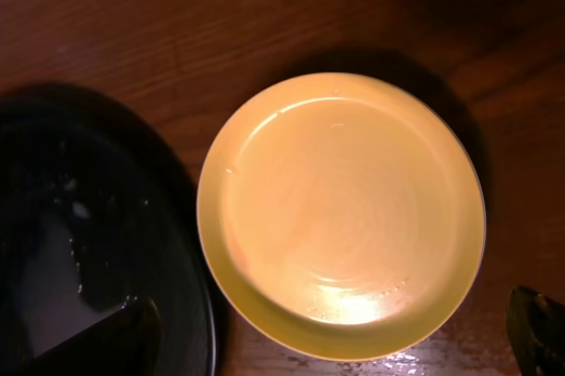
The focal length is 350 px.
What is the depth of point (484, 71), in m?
0.209
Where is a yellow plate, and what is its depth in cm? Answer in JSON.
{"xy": [341, 209], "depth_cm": 23.8}
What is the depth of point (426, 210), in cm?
22.1
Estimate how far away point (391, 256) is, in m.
0.233
